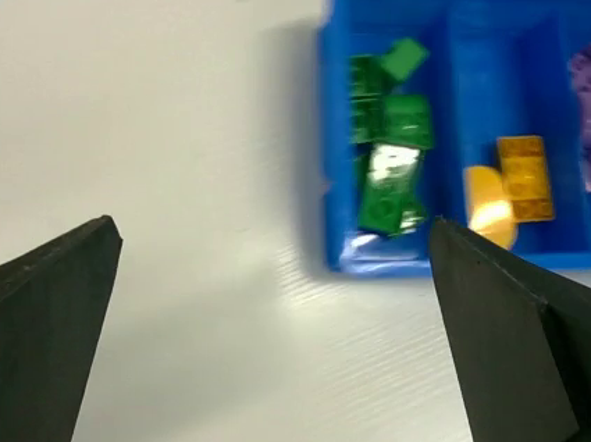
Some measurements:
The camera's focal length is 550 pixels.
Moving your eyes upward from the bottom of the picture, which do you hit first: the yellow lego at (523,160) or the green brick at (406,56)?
the yellow lego
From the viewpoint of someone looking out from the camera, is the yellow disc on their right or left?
right
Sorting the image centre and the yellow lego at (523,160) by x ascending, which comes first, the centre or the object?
the centre
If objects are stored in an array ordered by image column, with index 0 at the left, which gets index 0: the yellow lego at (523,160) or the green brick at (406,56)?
the green brick
